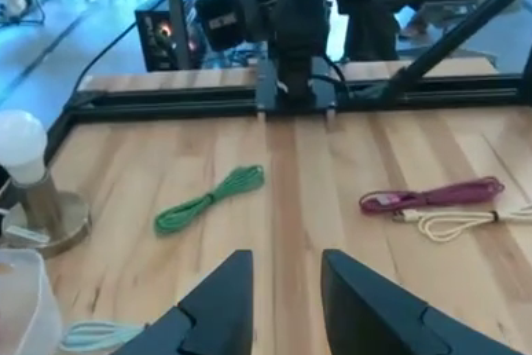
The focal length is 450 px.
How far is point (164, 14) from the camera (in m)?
2.346
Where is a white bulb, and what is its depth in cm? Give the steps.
Pixel: (15, 136)
Opposite edges: (15, 110), (15, 180)
Span in pixels = 180 - 110 = 70 px
Actual span ≈ 7.3 cm
Depth = focal length · actual span / span in pixels = 450 · 7.3 / 70 = 46.9 cm
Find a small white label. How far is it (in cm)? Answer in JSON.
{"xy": [40, 238], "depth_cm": 49.0}
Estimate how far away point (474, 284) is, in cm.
42.6
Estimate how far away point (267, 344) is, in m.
0.391
